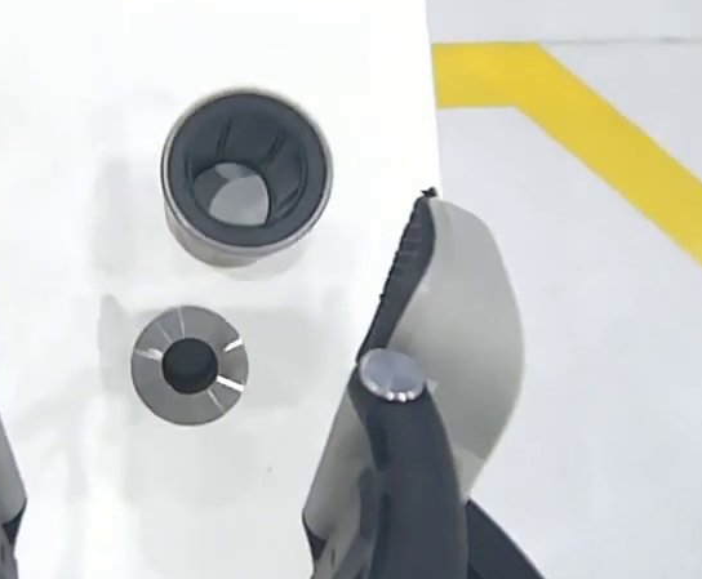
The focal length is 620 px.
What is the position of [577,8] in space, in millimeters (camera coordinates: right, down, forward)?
(341, -428, 991)

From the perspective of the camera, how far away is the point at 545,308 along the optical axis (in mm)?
953

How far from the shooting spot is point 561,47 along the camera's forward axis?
98.3 cm

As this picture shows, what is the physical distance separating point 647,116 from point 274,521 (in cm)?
96.2

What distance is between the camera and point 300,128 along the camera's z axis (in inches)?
7.22

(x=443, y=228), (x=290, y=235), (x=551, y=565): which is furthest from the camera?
(x=551, y=565)

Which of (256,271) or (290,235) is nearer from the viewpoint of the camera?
(290,235)

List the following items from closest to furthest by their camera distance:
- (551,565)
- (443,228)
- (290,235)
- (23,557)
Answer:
(443,228) → (290,235) → (23,557) → (551,565)

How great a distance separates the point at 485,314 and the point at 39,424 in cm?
19.5

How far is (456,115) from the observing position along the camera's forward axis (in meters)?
0.937

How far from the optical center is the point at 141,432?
0.237 m

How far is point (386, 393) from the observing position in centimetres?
9.3

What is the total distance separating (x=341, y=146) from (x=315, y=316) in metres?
0.071

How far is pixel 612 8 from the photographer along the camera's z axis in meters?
1.006

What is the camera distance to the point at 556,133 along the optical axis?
97.6 cm

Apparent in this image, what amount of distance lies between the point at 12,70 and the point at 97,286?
0.320 ft

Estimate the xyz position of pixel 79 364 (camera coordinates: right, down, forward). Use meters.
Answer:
(-0.107, 0.031, 0.230)

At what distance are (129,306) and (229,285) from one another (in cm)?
4.1

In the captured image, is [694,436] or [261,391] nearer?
[261,391]

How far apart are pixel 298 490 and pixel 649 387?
2.807 feet

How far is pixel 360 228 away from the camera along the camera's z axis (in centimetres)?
26.0

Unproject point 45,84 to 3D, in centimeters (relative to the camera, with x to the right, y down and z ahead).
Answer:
(-12.4, -8.4, 22.7)

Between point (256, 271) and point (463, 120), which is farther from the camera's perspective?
point (463, 120)
